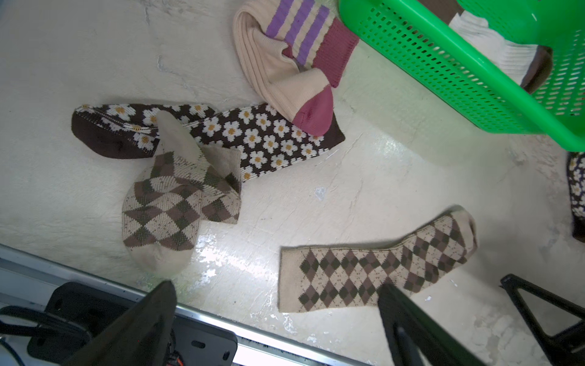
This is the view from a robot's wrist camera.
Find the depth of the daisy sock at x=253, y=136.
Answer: 22.7 centimetres
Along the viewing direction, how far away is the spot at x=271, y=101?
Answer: 23.4 centimetres
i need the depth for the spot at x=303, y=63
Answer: 24.6 centimetres
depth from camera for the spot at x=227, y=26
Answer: 23.9 centimetres
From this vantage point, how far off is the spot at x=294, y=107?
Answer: 23.1 centimetres
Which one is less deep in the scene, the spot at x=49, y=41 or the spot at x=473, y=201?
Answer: the spot at x=49, y=41
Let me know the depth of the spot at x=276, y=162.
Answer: 23.4 centimetres
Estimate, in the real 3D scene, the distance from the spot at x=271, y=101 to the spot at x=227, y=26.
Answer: 9.9 centimetres
